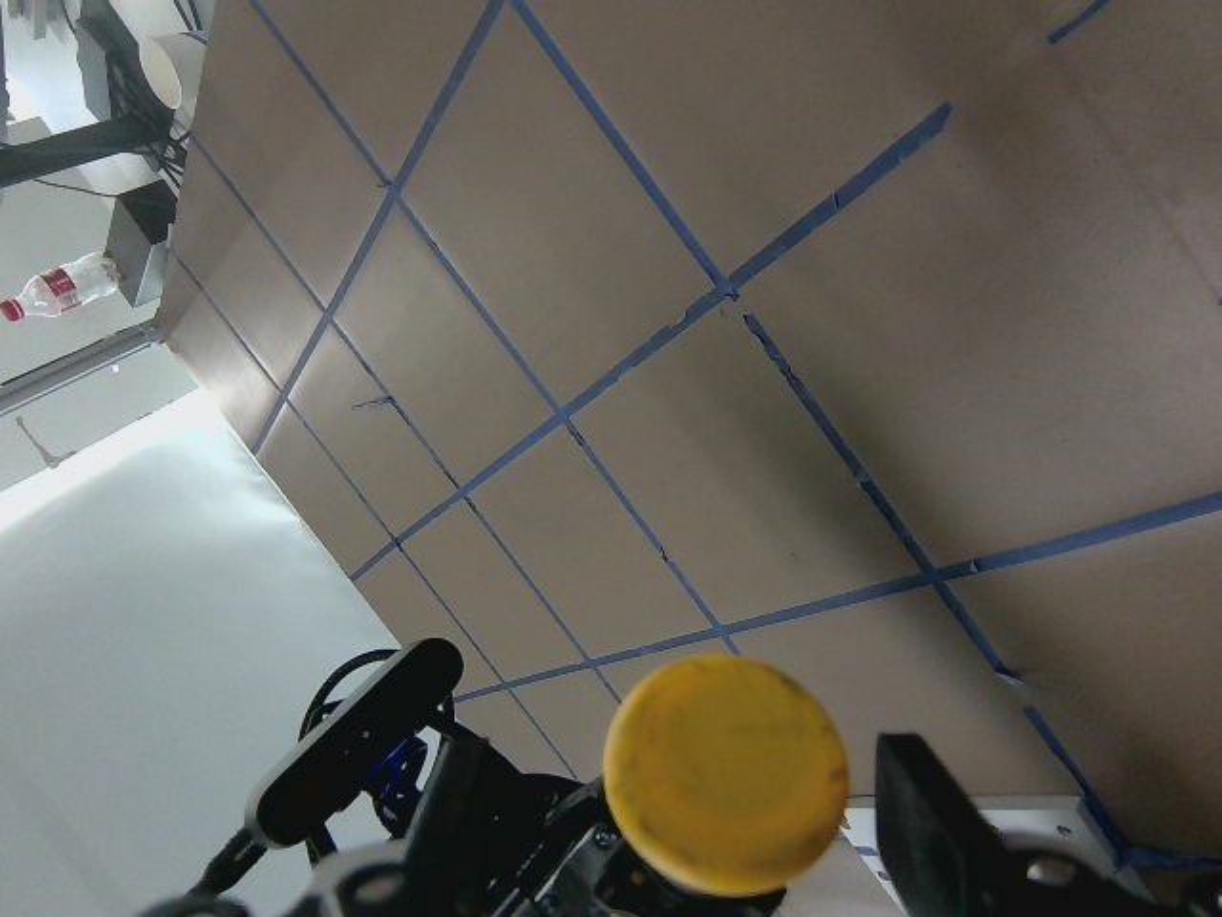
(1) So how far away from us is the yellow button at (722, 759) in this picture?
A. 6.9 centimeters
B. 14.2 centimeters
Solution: B
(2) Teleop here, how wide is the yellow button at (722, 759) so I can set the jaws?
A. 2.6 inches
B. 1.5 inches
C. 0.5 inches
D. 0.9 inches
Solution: B
